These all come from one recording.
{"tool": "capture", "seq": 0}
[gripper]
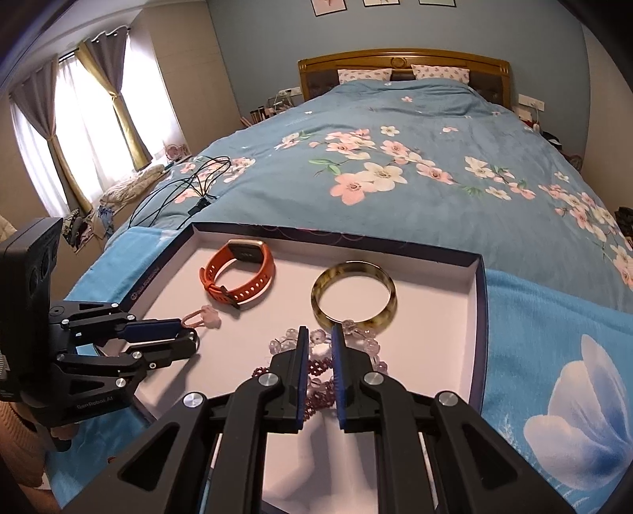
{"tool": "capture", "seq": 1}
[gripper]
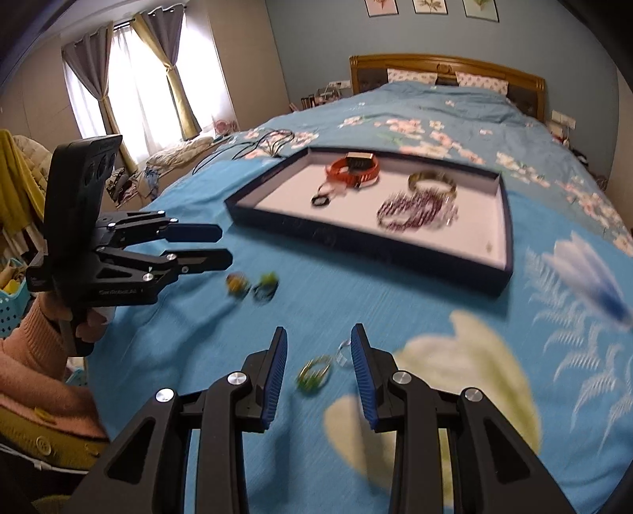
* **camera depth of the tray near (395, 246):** 173 mm
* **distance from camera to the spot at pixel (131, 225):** 163 mm
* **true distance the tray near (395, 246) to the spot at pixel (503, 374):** 120 mm
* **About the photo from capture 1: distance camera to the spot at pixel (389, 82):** 1513 mm
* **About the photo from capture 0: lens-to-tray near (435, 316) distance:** 153 mm
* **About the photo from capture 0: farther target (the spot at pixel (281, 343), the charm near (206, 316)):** the charm near (206, 316)
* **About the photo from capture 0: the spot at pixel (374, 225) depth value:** 343 mm
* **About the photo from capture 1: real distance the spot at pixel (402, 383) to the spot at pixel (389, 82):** 2265 mm
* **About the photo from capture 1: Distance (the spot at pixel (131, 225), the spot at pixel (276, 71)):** 3012 mm
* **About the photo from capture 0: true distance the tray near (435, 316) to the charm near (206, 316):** 178 mm
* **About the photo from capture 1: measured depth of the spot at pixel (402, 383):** 71 mm
